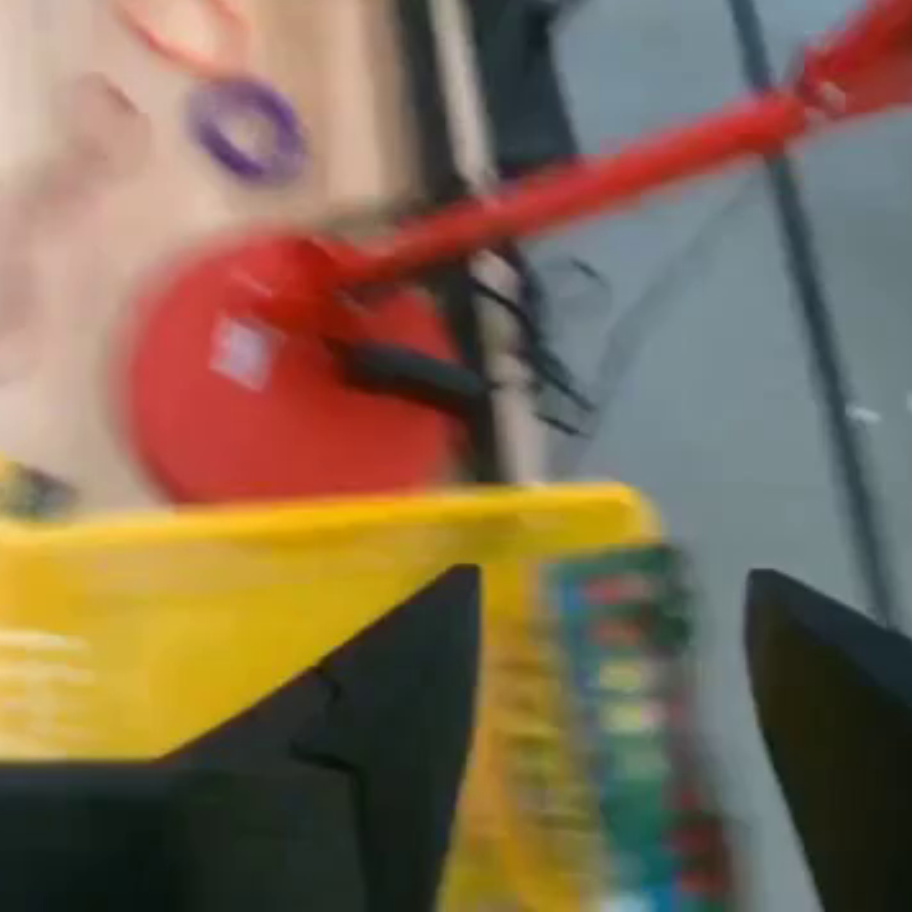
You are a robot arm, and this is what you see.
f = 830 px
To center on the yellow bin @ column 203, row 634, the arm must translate left.
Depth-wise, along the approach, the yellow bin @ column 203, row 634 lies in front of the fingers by 92 mm.
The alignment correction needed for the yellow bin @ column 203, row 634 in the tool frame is 103 mm to the left and 65 mm down.
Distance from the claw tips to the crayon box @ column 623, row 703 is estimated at 55 mm.
